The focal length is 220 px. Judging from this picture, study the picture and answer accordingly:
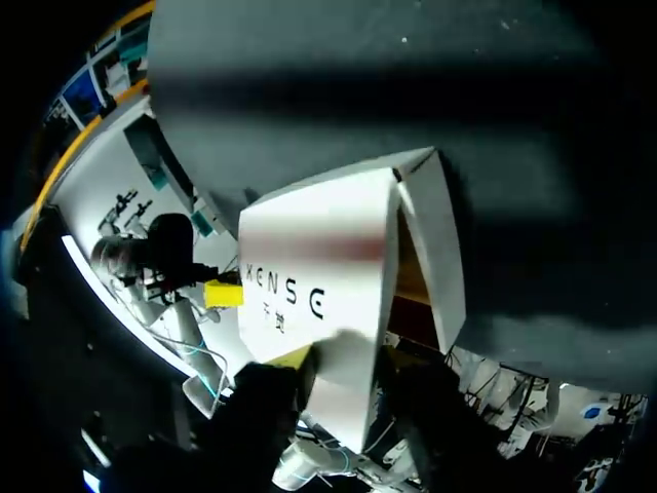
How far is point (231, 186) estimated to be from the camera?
1.012 ft

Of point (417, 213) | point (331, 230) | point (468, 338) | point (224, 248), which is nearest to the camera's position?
point (417, 213)

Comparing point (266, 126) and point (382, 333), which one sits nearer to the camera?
point (382, 333)

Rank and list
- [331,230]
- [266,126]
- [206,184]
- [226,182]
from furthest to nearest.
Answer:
[206,184], [226,182], [266,126], [331,230]

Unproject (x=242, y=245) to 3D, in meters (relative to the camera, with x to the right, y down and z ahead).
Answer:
(-0.101, -0.018, 0.199)

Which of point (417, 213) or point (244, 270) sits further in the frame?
point (244, 270)

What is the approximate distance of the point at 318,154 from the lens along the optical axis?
0.452ft

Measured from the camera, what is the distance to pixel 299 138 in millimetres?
135

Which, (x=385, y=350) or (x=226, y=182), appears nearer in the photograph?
(x=385, y=350)

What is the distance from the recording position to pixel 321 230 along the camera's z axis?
101mm

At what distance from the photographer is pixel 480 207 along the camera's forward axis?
0.090m

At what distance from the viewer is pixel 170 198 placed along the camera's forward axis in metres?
2.058

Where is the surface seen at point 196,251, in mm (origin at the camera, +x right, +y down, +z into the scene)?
(-2024, -172, 2469)

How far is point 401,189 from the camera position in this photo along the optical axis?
0.236 feet

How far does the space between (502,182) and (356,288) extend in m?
0.082

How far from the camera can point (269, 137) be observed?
0.154 m

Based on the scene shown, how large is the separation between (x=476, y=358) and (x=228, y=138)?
1.192m

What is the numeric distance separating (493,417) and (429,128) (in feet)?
7.993

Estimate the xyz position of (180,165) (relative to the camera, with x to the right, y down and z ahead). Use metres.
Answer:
(-0.895, -0.536, 0.835)

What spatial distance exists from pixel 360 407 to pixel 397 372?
0.124 ft

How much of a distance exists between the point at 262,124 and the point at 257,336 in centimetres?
19.4

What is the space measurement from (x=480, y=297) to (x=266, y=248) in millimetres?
163

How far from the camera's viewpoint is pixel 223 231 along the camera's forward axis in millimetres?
2477
